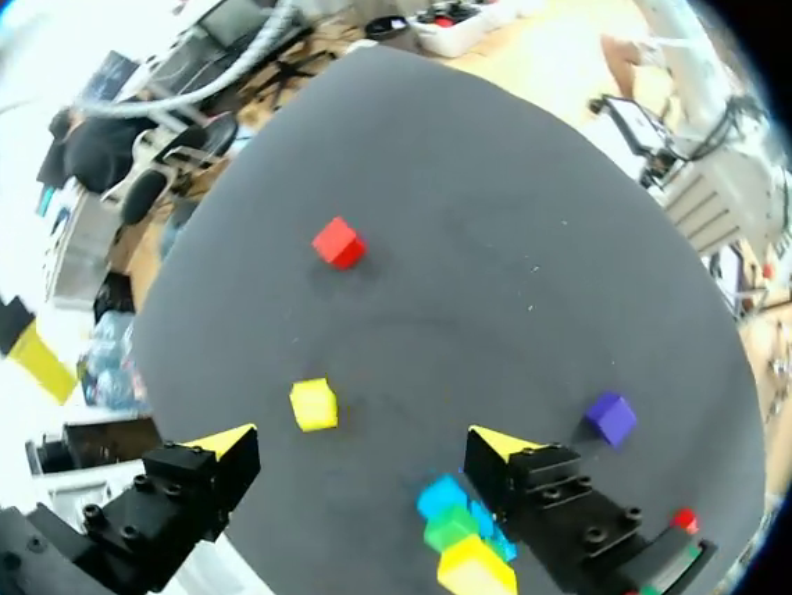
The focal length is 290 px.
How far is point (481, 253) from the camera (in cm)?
23.2
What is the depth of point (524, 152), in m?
0.22
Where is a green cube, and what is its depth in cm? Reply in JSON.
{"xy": [448, 528], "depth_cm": 16.4}
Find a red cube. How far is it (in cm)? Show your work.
Pixel: (339, 246)
Endpoints: (323, 229), (356, 261)
Apparent span = sqrt((356 - 323)^2 + (261 - 229)^2) = 46 px
Real span ≈ 4.2 cm
Depth = focal length * real span / apparent span = 290 * 4.2 / 46 = 26.5 cm
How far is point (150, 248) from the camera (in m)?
1.64
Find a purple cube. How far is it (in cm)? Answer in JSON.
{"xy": [602, 414], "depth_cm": 15.9}
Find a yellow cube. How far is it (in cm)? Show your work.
Pixel: (314, 403)
Endpoints: (310, 380), (318, 428)
Apparent span = sqrt((318 - 310)^2 + (428 - 380)^2) = 49 px
Real span ≈ 4.4 cm
Depth = focal length * real span / apparent span = 290 * 4.4 / 49 = 26.0 cm
